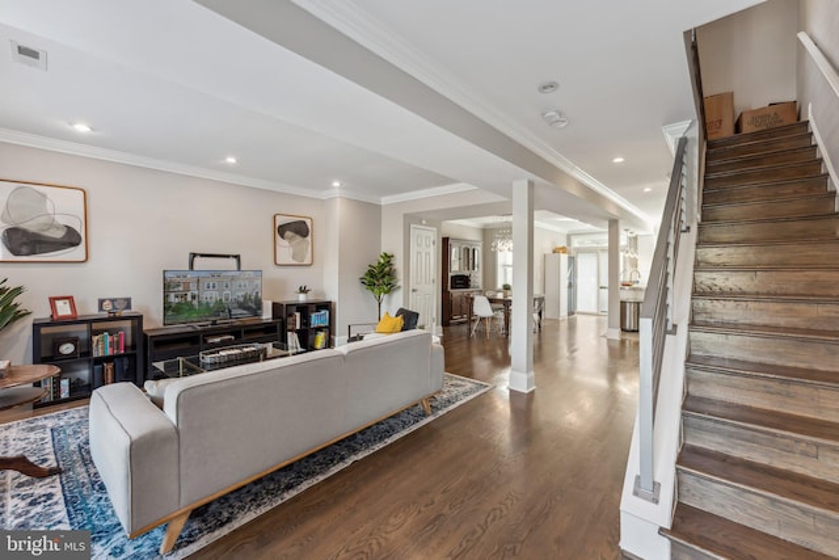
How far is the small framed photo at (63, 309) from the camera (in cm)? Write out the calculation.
Opposite edges: (50, 307), (76, 307)
True size ≈ 26.8 cm
Size in pixels = 76 − 50 = 26 px
Focal length ≈ 350 px
Distance from the camera = focal length × true size / size in pixels = 350 × 26.8 / 26 = 360.8 cm
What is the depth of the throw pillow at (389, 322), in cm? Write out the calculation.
Opposite edges: (377, 323), (403, 323)
True size ≈ 29.6 cm
Size in pixels = 403 − 377 = 26 px
Distance from the camera = focal length × true size / size in pixels = 350 × 29.6 / 26 = 398.5 cm
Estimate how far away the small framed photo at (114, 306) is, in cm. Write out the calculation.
Opposite edges: (98, 306), (132, 305)
True size ≈ 38.3 cm
Size in pixels = √((132 − 98)² + (306 − 305)²) = 34 px
Distance from the camera = focal length × true size / size in pixels = 350 × 38.3 / 34 = 394.3 cm
